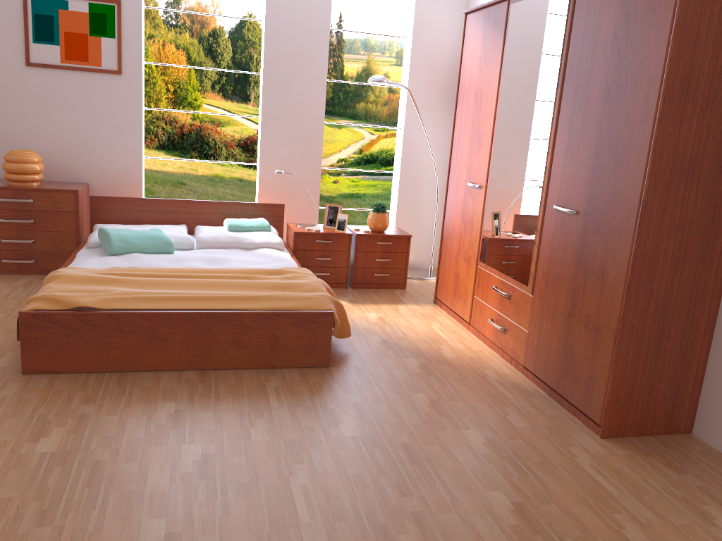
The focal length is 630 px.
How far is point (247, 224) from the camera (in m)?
4.598
